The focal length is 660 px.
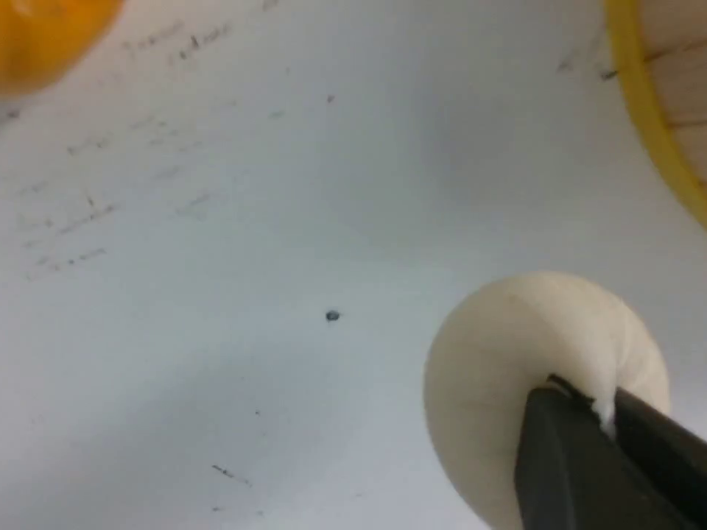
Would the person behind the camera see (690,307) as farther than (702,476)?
Yes

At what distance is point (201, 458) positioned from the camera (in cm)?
21.2

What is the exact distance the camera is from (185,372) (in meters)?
0.206

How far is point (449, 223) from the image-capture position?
0.662 feet

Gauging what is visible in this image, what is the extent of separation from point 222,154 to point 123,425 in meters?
0.092

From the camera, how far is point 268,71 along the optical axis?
18.8 centimetres

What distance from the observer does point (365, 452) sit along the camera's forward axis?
21.5 cm

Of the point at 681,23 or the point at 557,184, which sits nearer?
the point at 681,23

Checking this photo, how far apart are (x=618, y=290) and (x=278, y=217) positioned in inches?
4.21

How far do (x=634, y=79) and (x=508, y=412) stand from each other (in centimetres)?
10.6

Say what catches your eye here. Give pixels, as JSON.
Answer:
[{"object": "white bun", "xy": [507, 352]}]

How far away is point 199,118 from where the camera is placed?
0.623 feet

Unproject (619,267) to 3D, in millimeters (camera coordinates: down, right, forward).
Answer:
(1, 81, 209)

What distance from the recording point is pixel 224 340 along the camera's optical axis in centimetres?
20.5

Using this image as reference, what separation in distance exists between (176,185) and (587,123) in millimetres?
121

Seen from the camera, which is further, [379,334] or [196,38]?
[379,334]

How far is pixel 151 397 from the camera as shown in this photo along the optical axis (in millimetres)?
207

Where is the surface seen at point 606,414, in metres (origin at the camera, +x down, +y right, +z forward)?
(0.023, 0.040, 0.107)
